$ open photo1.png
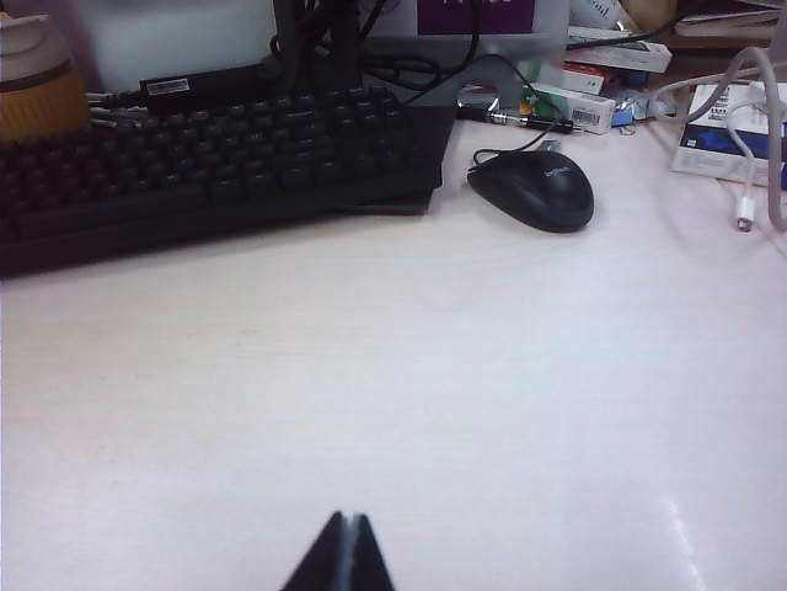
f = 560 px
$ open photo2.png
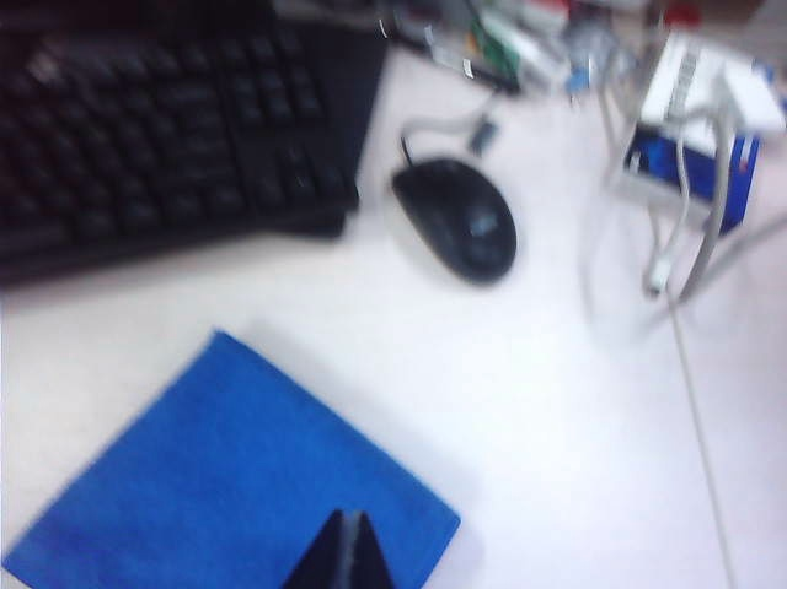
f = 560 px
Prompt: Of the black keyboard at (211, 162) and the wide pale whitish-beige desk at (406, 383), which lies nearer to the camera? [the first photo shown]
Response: The wide pale whitish-beige desk is in front.

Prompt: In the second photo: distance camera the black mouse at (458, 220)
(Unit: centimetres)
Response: Somewhere near 36 cm.

